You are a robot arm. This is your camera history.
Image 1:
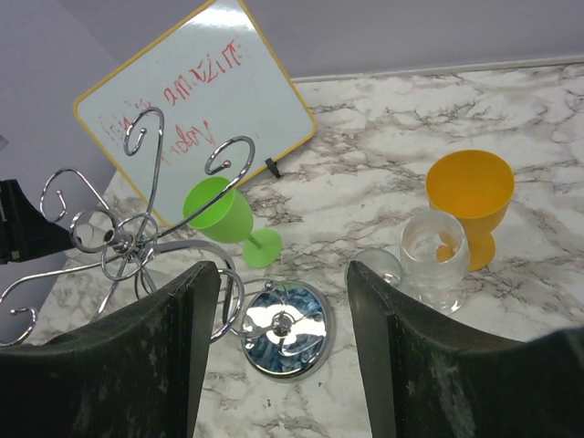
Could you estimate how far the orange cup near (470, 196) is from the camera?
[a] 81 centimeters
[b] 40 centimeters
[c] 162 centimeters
b

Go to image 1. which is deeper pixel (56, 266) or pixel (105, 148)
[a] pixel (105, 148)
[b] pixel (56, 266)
b

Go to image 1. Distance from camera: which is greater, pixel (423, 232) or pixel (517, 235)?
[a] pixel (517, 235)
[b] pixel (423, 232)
a

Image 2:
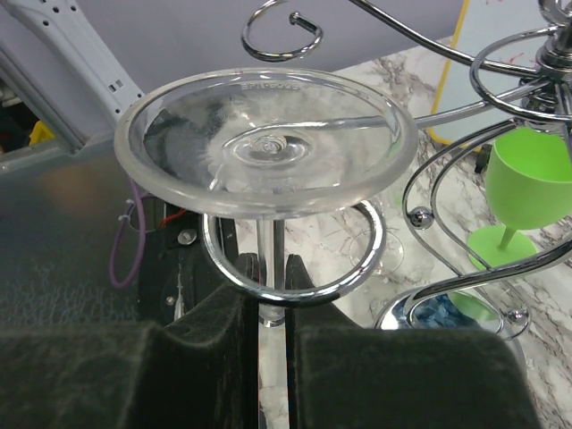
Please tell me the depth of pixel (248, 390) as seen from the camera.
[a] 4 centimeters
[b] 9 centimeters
b

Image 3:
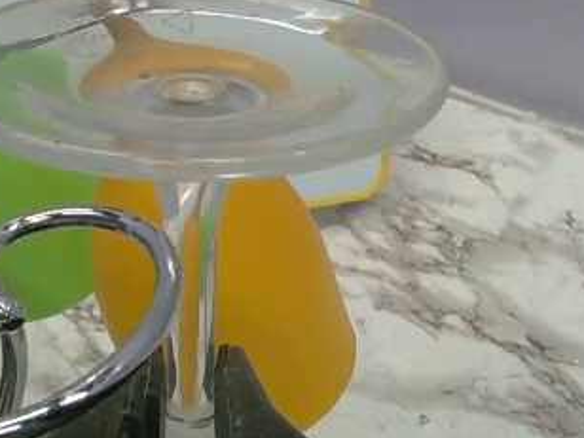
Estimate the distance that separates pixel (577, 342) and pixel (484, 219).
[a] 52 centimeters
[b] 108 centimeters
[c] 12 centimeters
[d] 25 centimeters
c

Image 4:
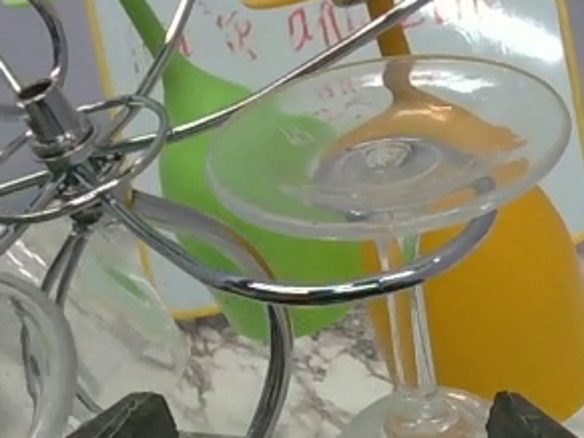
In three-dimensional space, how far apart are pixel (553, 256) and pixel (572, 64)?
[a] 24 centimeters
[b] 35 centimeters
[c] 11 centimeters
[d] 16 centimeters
b

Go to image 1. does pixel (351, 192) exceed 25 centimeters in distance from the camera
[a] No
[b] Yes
b

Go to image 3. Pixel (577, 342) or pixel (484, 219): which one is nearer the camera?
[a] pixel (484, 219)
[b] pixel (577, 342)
b

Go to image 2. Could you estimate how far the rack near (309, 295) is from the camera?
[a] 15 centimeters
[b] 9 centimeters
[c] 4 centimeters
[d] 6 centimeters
b

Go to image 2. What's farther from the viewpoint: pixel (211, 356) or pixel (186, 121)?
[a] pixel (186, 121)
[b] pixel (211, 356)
a

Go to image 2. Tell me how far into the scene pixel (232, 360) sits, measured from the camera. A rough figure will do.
7 centimeters

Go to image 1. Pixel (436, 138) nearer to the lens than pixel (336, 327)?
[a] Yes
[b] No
b

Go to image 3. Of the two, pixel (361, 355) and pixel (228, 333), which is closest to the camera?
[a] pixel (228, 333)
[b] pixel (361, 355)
a

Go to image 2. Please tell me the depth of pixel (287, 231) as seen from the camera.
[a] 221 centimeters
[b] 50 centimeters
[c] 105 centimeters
b

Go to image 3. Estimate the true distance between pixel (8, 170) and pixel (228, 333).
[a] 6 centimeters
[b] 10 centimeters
b

